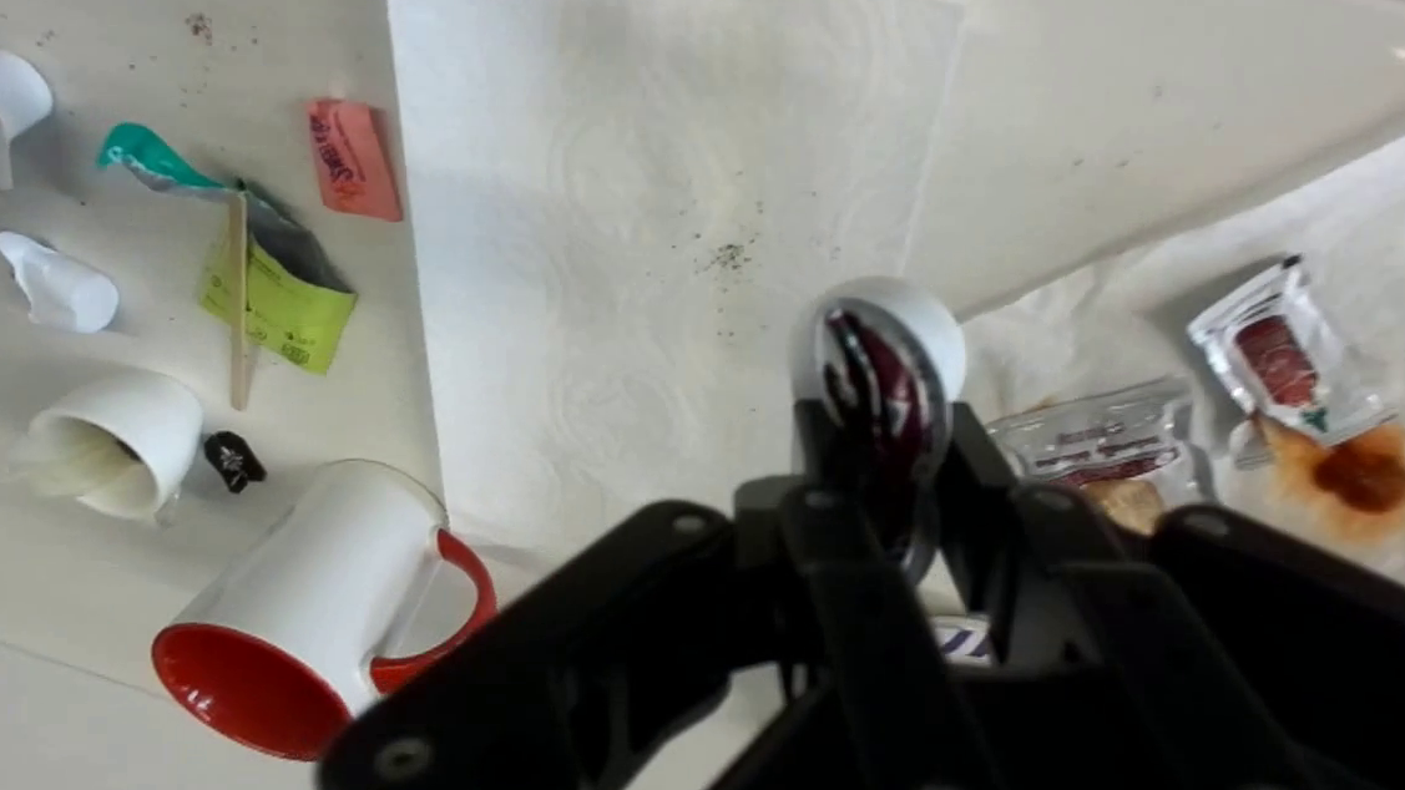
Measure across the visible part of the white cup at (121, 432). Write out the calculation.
Physical size ≈ 6.0 cm
Opposite edges: (80, 389), (175, 489)
Apparent size = √((175 − 80)² + (489 − 389)²) = 138 px
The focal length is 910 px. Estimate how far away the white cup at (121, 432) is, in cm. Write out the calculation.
Distance from the camera = focal length × physical size ÷ apparent size = 910 × 6.0 ÷ 138 = 39.6 cm
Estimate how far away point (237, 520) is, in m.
0.49
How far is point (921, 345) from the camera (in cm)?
15.2
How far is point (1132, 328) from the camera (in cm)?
30.8
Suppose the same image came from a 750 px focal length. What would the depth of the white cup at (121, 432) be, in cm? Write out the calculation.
Distance from the camera = focal length × physical size ÷ apparent size = 750 × 6.0 ÷ 138 = 32.6 cm
